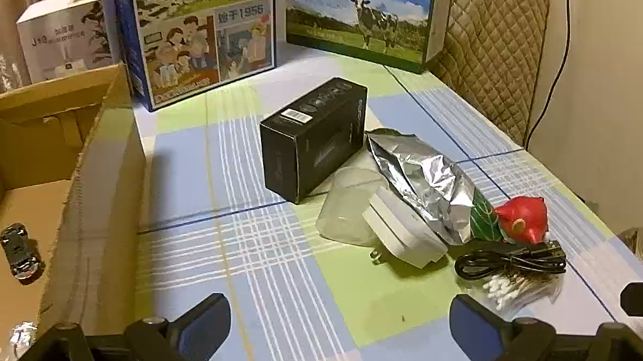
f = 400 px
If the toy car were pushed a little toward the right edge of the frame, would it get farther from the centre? no
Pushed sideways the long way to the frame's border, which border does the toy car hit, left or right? right
